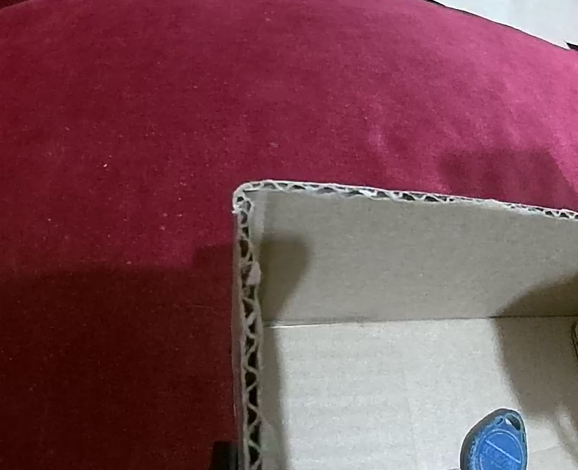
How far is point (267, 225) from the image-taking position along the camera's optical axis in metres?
0.099

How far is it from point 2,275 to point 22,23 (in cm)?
22.6

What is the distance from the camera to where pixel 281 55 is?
0.236m

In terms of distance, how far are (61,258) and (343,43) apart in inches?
8.08

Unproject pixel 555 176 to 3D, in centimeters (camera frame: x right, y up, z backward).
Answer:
(15.8, 4.4, -22.3)

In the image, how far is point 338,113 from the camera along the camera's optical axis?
212 millimetres

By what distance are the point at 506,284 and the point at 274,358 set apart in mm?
82

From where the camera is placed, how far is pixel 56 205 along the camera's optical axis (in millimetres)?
162

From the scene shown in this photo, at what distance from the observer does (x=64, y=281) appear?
5.67 inches

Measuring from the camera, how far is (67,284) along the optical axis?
0.143 metres

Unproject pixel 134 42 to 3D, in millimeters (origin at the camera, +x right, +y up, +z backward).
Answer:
(-88, 122, -233)

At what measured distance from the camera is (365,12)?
284 mm

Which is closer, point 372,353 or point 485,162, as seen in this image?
point 372,353

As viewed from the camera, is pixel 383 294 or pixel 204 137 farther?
pixel 204 137

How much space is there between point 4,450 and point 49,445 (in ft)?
0.059

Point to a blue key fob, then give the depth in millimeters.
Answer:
(494, 455), 125 millimeters

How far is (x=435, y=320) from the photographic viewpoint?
15.1cm

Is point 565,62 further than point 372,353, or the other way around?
point 565,62
